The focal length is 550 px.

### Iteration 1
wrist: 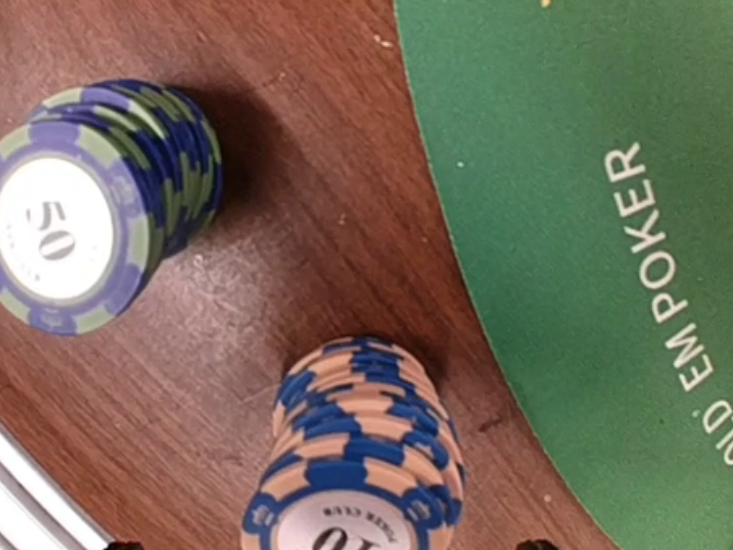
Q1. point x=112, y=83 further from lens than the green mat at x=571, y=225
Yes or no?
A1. No


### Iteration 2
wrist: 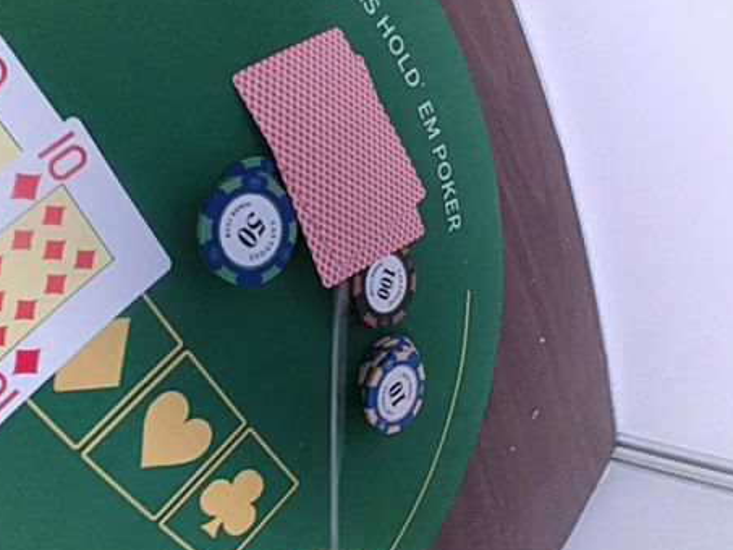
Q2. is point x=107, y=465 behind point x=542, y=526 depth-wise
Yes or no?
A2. No

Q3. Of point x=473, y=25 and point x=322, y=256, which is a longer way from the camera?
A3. Point x=473, y=25

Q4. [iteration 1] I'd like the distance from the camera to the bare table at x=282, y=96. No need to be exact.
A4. 12 centimetres

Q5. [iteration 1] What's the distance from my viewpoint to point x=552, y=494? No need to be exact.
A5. 15 centimetres


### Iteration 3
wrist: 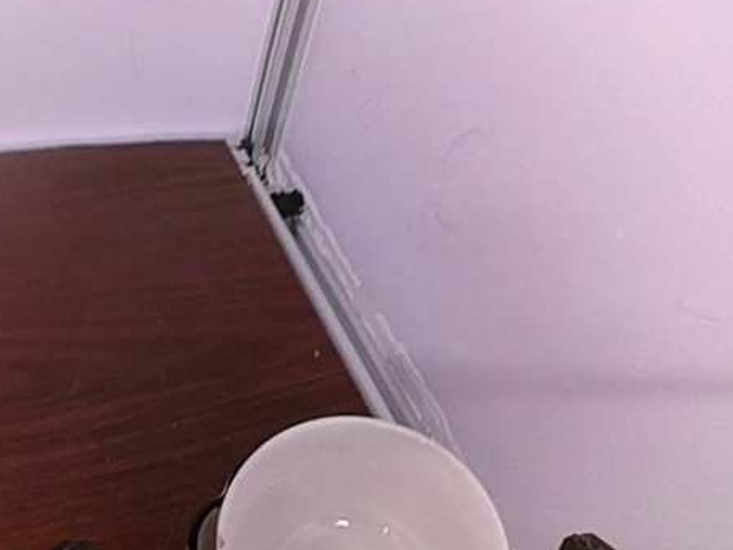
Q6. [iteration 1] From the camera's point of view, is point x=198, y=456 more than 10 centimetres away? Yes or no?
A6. Yes

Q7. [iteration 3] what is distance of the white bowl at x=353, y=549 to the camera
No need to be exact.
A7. 23 centimetres

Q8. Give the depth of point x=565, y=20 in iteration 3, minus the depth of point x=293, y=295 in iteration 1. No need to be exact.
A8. 11 centimetres

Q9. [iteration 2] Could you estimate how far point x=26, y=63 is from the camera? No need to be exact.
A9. 14 centimetres

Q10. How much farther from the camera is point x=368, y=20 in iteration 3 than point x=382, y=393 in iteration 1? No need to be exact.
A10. 29 centimetres

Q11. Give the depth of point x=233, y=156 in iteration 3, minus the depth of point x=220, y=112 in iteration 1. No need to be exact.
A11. 36 centimetres

